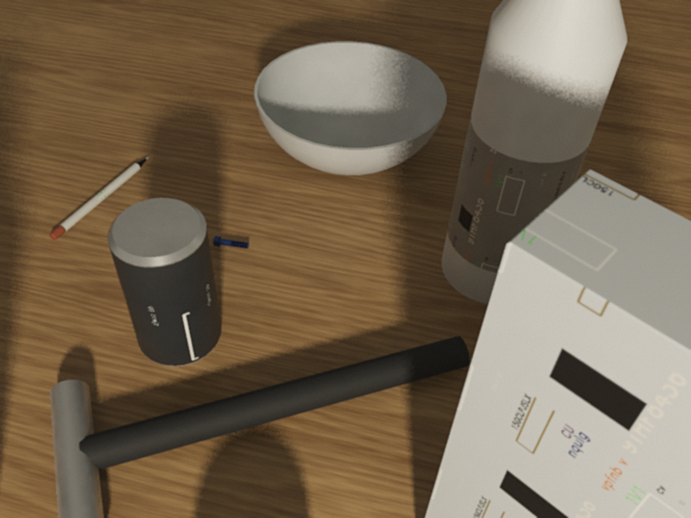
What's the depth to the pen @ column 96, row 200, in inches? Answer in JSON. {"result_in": 25.7}
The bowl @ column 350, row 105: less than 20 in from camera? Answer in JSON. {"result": false}
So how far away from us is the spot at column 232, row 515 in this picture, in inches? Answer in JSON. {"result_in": 18.1}
